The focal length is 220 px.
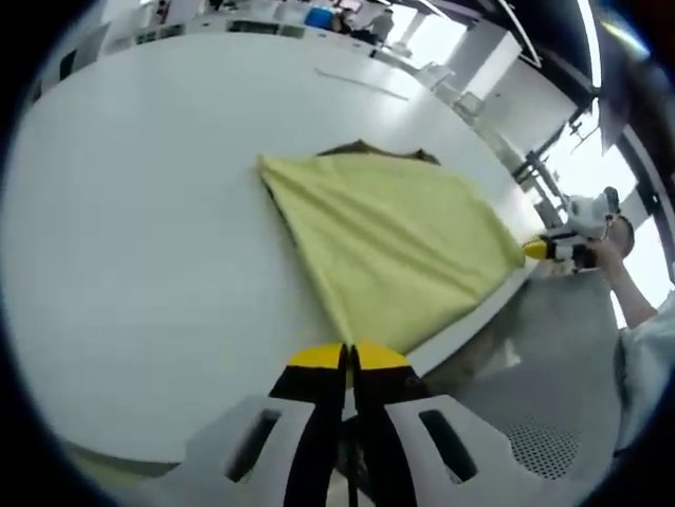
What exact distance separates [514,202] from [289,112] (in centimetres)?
59.9

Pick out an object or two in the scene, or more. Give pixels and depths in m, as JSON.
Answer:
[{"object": "white table", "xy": [159, 213], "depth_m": 0.132}, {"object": "yellow garment", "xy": [390, 242], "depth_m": 0.192}]

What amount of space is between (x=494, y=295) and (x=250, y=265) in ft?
0.89

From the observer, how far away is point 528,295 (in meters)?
0.28

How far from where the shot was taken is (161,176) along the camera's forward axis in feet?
0.48

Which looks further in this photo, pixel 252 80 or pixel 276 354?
pixel 252 80

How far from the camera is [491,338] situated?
0.20 metres

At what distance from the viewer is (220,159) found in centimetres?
17.8

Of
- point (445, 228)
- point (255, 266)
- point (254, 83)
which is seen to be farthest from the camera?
point (254, 83)

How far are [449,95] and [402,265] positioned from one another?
3.89 meters

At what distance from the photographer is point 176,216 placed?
0.449 ft

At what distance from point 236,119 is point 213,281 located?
0.20 m

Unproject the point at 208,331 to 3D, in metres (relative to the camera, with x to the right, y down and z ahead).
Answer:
(-0.078, 0.047, 0.113)

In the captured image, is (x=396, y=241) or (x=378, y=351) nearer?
(x=378, y=351)

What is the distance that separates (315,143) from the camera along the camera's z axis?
238 millimetres

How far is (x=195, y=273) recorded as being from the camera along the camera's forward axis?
0.414ft

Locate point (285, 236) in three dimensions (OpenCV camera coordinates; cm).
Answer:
(-3.9, -1.3, 16.5)

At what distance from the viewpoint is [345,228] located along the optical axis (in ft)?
0.60
